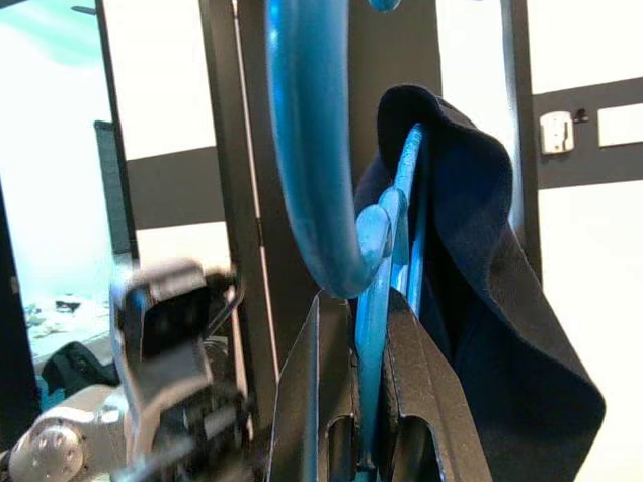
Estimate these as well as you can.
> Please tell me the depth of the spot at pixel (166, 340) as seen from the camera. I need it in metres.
0.203 m
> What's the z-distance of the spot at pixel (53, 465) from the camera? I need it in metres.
0.262 m
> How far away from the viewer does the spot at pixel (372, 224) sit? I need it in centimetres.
7.6 cm
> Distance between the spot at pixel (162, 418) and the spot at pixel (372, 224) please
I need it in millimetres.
181 mm
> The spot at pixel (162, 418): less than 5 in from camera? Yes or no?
no
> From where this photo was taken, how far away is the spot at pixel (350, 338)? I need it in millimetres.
76 mm
